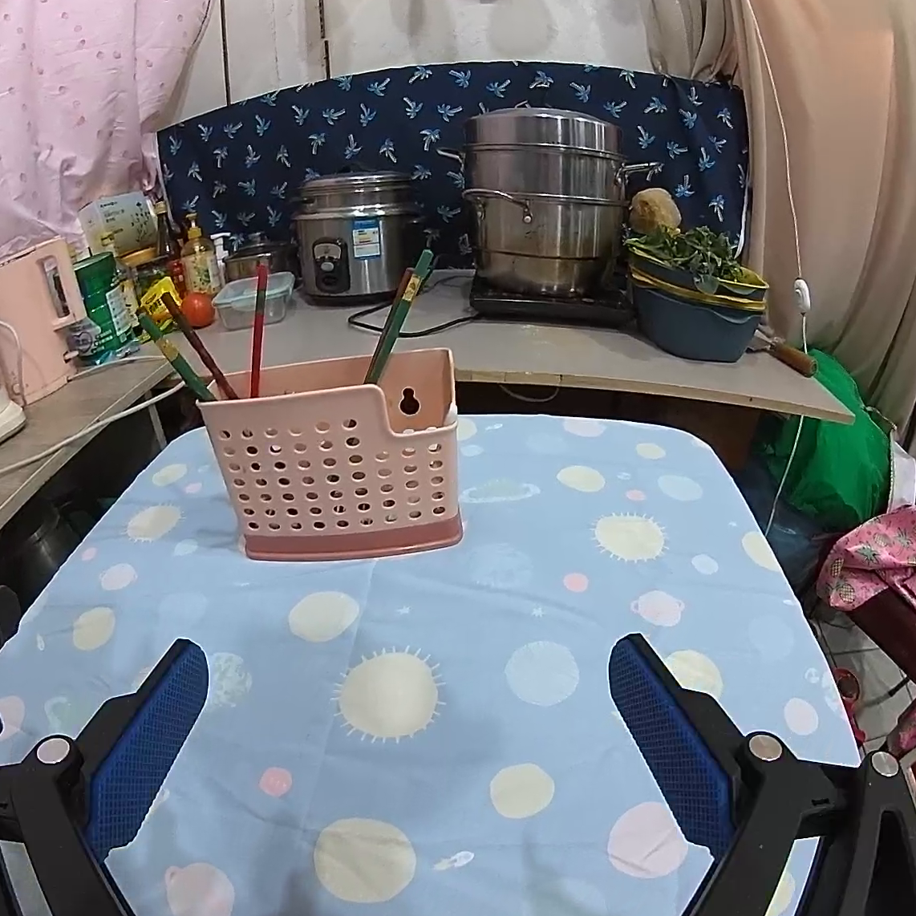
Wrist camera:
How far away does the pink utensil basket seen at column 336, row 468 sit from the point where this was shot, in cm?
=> Roughly 35.7 centimeters.
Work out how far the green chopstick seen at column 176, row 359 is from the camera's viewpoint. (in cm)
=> It's 29.9 centimeters away.
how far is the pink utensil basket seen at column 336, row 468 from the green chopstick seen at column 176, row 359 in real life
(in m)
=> Roughly 0.139 meters in a straight line.
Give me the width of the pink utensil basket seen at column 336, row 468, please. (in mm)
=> About 179 millimeters, judging by the image.
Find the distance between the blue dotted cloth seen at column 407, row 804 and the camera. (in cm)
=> Somewhere near 23.8 centimeters.
